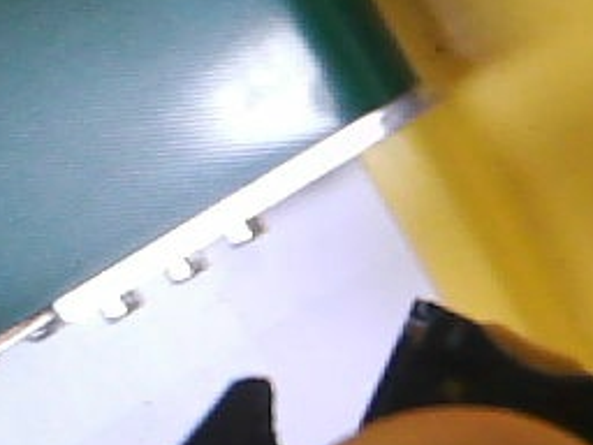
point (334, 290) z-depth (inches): 11.5
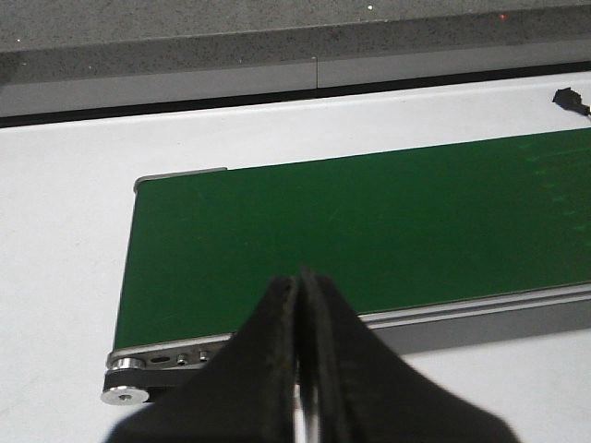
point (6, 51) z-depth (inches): 19.3
